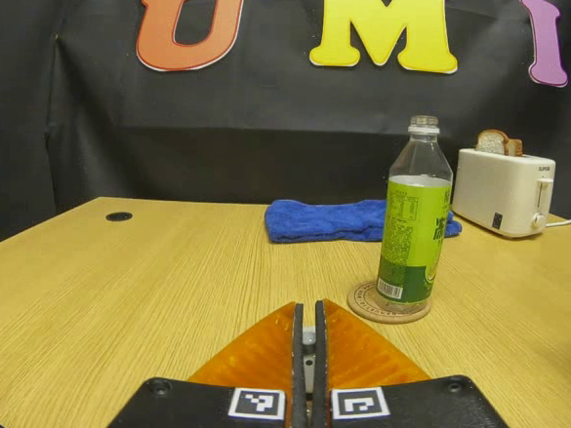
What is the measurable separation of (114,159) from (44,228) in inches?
12.83

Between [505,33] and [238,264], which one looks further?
[505,33]

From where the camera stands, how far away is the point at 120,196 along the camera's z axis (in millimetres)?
757

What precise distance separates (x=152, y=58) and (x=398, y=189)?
2.380ft

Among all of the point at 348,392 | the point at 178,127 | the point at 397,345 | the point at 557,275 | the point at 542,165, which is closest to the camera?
the point at 348,392

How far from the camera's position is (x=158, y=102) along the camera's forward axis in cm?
67.1

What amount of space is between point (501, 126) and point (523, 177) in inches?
10.87

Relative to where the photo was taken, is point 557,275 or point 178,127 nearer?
point 557,275

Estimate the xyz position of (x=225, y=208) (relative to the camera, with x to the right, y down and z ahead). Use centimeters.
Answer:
(-13.1, -1.3, 67.7)

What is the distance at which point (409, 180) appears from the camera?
244mm

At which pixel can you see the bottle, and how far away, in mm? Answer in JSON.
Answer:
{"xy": [414, 216], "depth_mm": 247}

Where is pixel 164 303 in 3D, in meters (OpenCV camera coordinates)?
(-0.127, 0.110, 0.301)

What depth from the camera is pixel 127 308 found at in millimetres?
280

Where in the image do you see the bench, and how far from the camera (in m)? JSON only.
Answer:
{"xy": [92, 280], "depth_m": 0.322}

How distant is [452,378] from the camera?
0.239ft

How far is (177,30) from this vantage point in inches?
25.10

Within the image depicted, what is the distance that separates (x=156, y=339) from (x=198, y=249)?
0.23 metres

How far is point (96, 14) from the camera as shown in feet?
1.95

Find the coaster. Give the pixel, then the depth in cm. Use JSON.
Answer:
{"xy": [365, 301], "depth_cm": 30.9}

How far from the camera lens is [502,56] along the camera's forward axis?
525 millimetres
